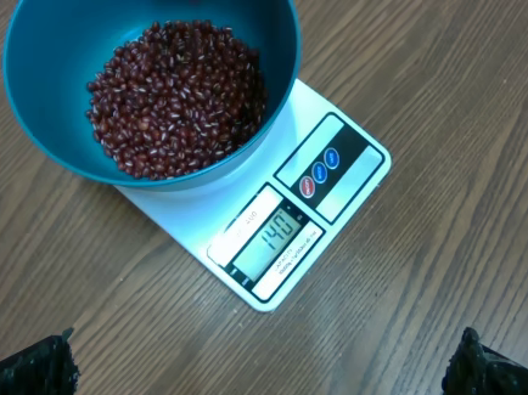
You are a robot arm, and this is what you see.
1. how far is the bowl @ 65,34 off the gripper line vertically in the hand cam
2.7 inches up
2. Does the end effector have to travel left to line up with the bowl @ 65,34?
yes
3. From the jaws, how far left or right is the white scale @ 257,223?
0.3 inches left
